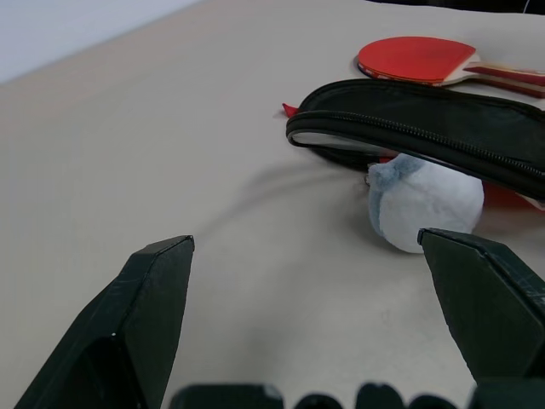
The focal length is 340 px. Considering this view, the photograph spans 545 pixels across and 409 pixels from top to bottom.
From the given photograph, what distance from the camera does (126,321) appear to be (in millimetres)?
60

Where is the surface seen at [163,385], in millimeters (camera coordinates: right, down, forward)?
(-24, 40, 74)

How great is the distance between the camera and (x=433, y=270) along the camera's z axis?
0.098 metres

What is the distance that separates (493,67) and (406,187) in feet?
0.958

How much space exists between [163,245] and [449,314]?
3.05 inches

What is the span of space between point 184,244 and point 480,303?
76 millimetres

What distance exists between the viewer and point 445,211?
18.8 centimetres

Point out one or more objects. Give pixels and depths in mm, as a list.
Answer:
- pale blue-white soft ball (424, 202): 188 mm

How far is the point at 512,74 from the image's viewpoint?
0.363 m

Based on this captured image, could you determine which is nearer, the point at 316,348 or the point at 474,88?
the point at 316,348

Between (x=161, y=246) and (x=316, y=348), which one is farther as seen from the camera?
(x=316, y=348)

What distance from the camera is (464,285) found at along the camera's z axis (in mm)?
81

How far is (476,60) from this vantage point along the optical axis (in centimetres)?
41.1

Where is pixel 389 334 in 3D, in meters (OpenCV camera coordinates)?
(0.066, 0.073, 0.190)

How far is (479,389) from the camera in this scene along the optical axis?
4.7 cm

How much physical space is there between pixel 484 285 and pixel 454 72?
0.402 metres

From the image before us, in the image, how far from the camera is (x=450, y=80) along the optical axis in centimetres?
38.1

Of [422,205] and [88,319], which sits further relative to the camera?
[422,205]
